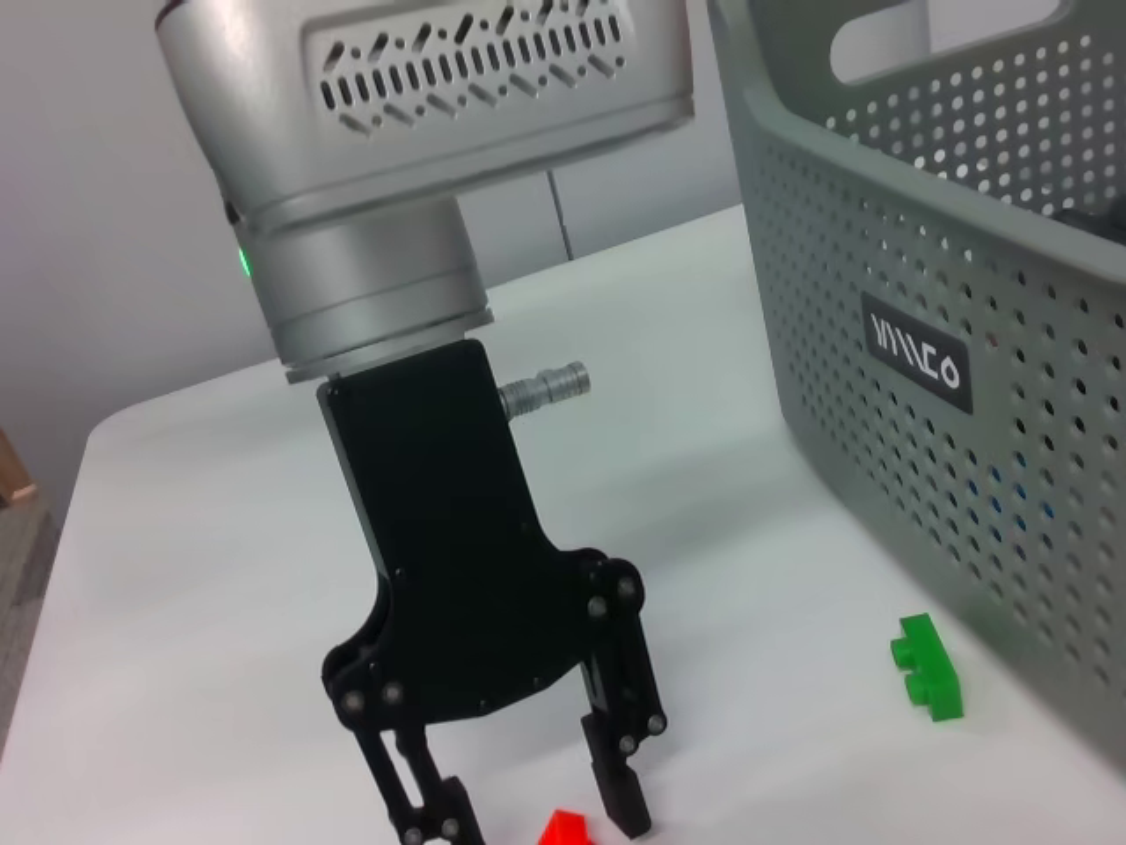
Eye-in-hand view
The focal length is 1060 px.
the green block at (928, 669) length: 3.4 cm.
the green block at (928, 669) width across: 1.5 cm.
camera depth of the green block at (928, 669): 32.3 cm.
